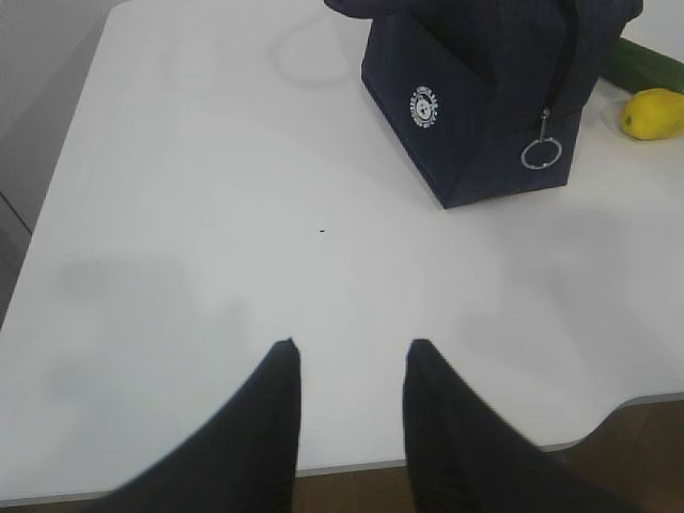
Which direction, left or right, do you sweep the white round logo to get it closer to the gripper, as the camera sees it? left
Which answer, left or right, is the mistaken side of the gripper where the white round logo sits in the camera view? left
